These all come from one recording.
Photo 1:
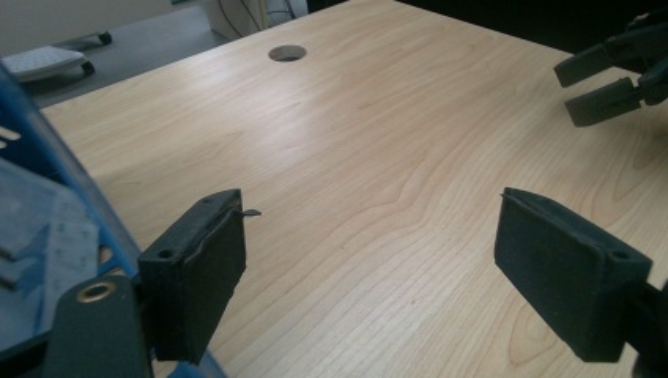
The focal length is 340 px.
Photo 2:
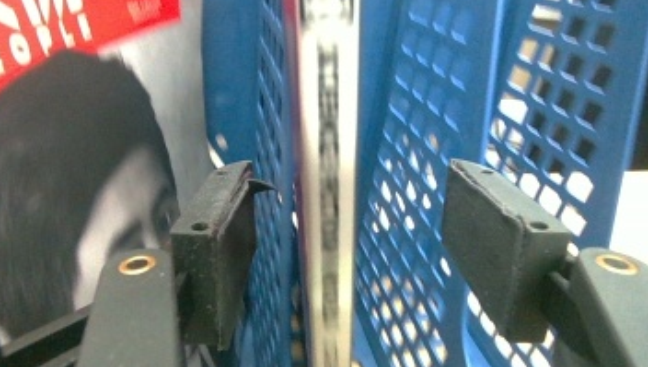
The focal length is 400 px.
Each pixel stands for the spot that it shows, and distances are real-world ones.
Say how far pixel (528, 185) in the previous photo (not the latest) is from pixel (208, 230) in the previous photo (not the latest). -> ~26.8 centimeters
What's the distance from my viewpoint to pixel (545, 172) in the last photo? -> ~24.0 centimeters
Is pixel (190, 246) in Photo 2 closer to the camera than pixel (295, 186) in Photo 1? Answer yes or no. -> yes
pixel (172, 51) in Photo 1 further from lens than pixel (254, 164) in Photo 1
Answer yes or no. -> yes
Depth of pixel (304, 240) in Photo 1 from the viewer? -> ~23.8 centimeters
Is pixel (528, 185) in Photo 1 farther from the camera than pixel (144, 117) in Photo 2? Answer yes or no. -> yes
